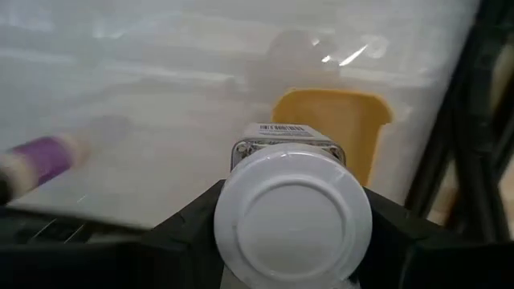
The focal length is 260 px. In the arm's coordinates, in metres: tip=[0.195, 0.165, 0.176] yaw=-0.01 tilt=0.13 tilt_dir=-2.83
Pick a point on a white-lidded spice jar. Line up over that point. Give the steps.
White-lidded spice jar: at (293, 213)
Going straight down, the gripper lands at: (287, 189)
Offset right in the picture ≈ 0.003 m
Offset up in the picture ≈ 0.014 m (measured in the arm's xy plane; from this camera angle, the point appears below the landing spot)
Picture right, in the arm's axes = (cos(yaw), sin(yaw)) = (cos(-0.01), sin(-0.01)) = (1.000, -0.010)
Picture up, in the arm's axes = (-sin(yaw), cos(yaw)) = (0.010, 1.000)
Move = offset right × picture right + offset up × picture up = 0.003 × (1.000, -0.010) + 0.014 × (0.010, 1.000) = (0.003, 0.014) m
New position = tip + move = (0.195, 0.165) + (0.003, 0.014) = (0.198, 0.179) m
Length of the move = √(0.003² + 0.014²) = 0.014 m
Lined up before the move (within 0.02 m)? 0.014 < 0.02, so yes
